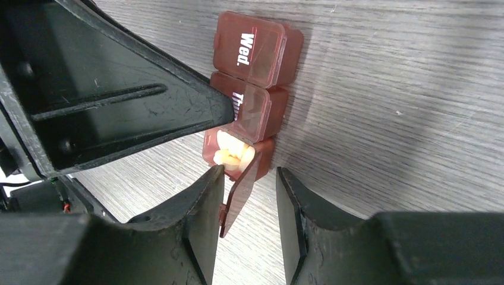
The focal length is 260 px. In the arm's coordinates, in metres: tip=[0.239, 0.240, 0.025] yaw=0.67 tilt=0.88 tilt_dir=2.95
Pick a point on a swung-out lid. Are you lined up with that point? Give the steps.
Swung-out lid: at (238, 195)
Spot straight below the gripper: (248, 172)
Error right in the picture ≈ 0.010 m (measured in the arm's xy plane; from this camera angle, the point appears left of the landing spot)
Error up in the picture ≈ -0.003 m
Picture right, in the arm's axes = (cos(yaw), sin(yaw)) = (cos(0.67), sin(0.67)) = (0.784, 0.621)
Picture up, in the arm's axes = (-sin(yaw), cos(yaw)) = (-0.621, 0.784)
Move = error right * picture right + error up * picture up = 0.010 * (0.784, 0.621) + (-0.003) * (-0.621, 0.784) = (0.010, 0.004) m
New position = tip + move = (0.239, 0.240) + (0.010, 0.004) = (0.249, 0.244) m
Length of the move = sqrt(0.010^2 + 0.004^2) = 0.011 m
Lined up (within 0.02 m)? 0.011 < 0.02, so yes
